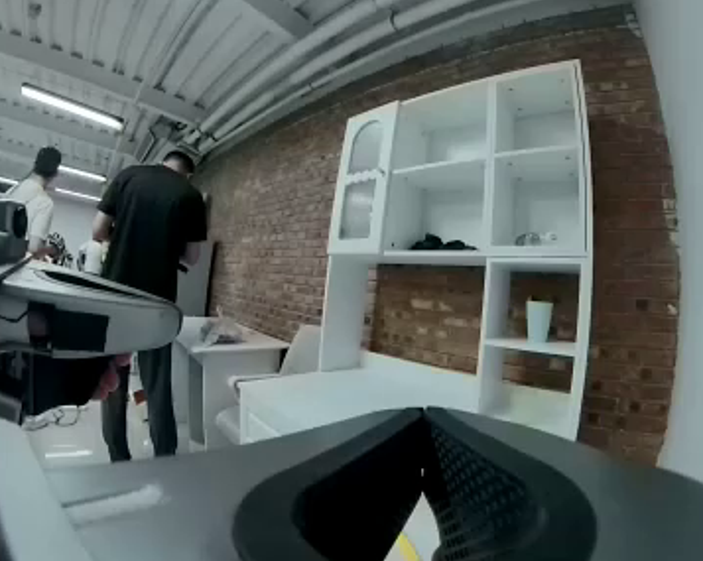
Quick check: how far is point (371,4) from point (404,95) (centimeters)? approximately 53.4cm
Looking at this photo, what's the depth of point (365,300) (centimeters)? approximately 147.9cm
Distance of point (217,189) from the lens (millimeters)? approximately 3381mm
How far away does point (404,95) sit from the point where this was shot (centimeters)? approximately 155.1cm
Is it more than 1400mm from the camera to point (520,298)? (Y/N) N
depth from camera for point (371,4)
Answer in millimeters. approximately 1217mm
